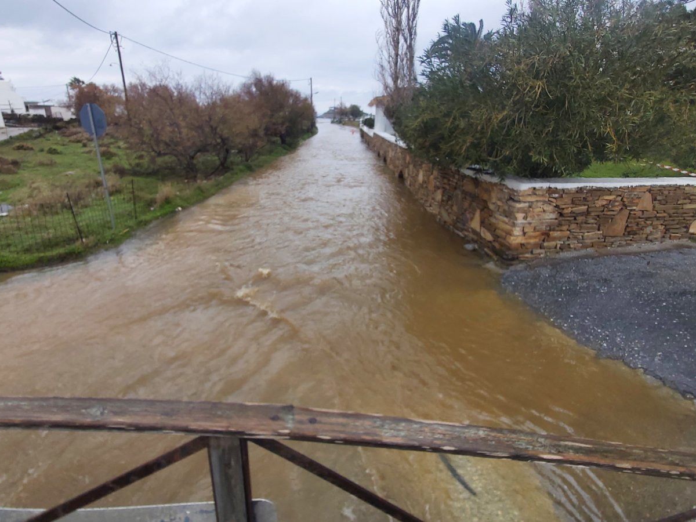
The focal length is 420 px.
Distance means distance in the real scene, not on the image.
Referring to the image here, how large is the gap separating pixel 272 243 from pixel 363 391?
16.6ft

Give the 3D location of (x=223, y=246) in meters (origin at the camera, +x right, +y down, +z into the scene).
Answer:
(-2.50, -0.28, 8.30)

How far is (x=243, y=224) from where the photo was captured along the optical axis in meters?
10.0

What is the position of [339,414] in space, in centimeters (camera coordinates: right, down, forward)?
(-3, 47, 129)

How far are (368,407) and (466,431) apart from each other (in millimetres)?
2652

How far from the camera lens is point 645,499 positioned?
291 centimetres

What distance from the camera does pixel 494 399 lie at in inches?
154

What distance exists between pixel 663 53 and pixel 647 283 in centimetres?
329

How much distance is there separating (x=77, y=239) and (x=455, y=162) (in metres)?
7.45

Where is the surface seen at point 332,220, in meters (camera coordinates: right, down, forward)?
(-0.39, -1.01, 10.34)

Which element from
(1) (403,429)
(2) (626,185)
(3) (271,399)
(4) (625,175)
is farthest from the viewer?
(4) (625,175)

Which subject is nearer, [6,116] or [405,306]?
[405,306]

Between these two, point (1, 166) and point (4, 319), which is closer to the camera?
point (4, 319)

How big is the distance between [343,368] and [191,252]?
479 centimetres

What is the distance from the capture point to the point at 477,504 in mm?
2886

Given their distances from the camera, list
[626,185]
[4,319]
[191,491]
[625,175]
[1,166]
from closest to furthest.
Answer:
[191,491] < [4,319] < [626,185] < [625,175] < [1,166]

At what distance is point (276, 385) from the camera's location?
13.6 ft

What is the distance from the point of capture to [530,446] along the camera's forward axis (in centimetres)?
126

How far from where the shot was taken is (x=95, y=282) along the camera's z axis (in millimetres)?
6582

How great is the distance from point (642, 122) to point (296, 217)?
7190mm

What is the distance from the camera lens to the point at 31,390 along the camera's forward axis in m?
4.06

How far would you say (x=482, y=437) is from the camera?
1.28 m

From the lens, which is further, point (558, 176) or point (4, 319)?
point (558, 176)
